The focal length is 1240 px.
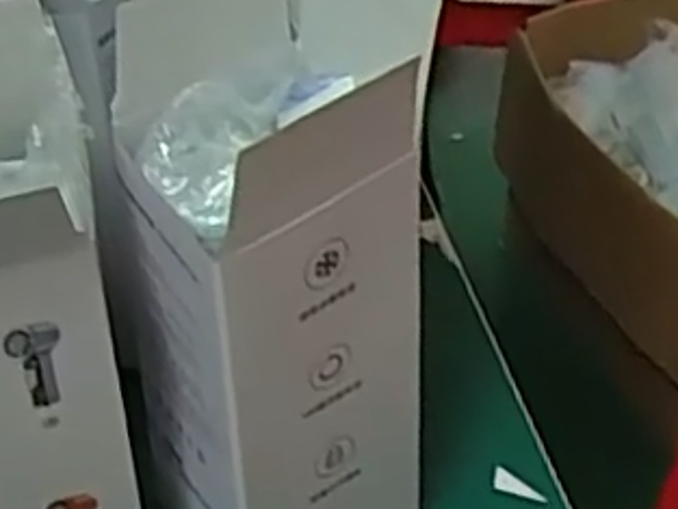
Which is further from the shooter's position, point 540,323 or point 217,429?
point 540,323

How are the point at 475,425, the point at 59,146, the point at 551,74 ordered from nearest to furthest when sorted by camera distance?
the point at 59,146 < the point at 475,425 < the point at 551,74

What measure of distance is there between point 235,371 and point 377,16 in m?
0.11

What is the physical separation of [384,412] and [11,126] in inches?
5.60

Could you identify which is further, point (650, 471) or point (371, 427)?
point (650, 471)

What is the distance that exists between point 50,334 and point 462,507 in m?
0.19

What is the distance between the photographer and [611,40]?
1569 millimetres

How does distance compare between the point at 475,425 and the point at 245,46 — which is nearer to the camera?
the point at 245,46

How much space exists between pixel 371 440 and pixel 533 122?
1185 millimetres

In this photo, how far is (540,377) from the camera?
1590 mm

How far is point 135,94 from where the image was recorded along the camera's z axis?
35.0 cm

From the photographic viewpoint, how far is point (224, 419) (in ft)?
1.15

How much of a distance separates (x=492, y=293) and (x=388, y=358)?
4.119ft

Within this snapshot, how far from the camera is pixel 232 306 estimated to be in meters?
0.32

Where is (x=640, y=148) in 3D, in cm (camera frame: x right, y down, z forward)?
(33.2, -11.6, 138.5)

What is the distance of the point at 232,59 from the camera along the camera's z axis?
36.9cm

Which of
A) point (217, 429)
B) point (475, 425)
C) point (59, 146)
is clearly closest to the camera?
point (59, 146)

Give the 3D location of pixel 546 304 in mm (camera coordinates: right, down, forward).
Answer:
(267, 65, 1600)

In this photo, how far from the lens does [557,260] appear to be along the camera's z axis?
5.250 ft

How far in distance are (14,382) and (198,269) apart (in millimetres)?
61

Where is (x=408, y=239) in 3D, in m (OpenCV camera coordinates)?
(0.020, -0.004, 0.353)

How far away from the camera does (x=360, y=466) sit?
0.39 metres

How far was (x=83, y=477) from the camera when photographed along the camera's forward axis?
14.23 inches
